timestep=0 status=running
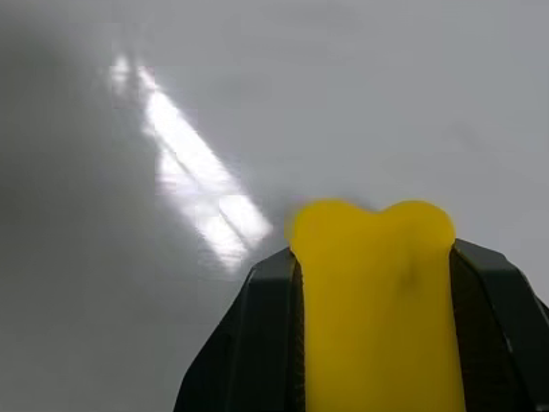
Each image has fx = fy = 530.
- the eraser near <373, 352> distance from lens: 8.2 centimeters.
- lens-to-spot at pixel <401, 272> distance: 8.9 centimeters.
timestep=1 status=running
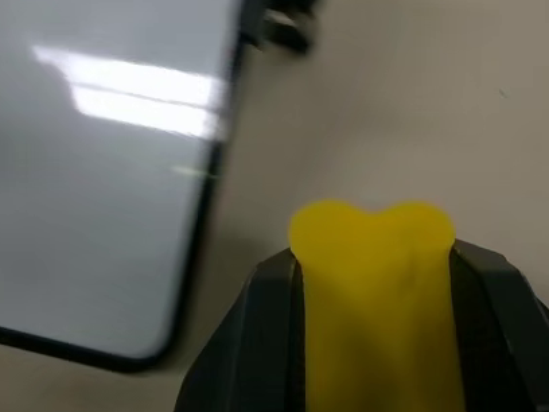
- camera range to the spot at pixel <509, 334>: 6.6 centimeters.
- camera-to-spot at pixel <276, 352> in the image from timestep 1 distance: 6.8 centimeters.
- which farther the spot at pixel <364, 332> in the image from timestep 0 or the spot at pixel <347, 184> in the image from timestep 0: The spot at pixel <347, 184> in the image from timestep 0.
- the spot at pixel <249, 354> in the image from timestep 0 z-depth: 6.6 centimeters.
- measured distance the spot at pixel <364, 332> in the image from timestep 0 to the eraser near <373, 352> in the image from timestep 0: 0.3 centimeters.
